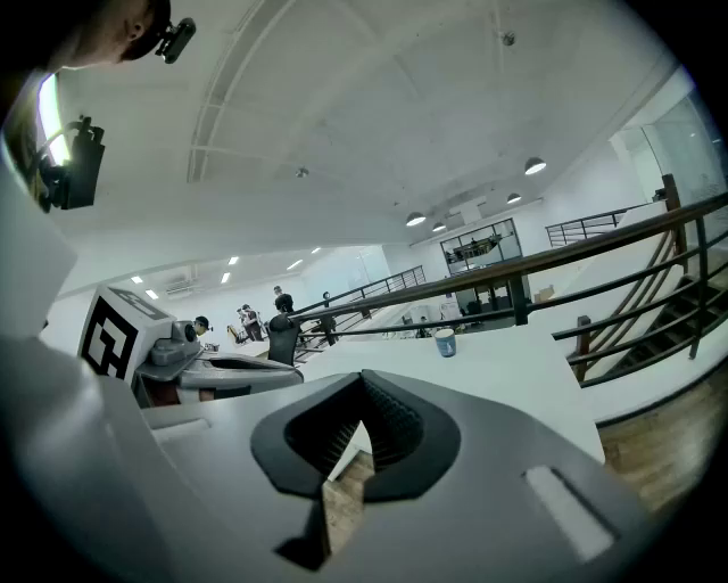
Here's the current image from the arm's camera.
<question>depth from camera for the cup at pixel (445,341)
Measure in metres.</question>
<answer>Close to 0.585 metres.</answer>
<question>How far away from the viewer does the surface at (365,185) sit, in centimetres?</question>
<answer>348.7 centimetres.</answer>
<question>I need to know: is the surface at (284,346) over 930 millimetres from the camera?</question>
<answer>Yes.</answer>
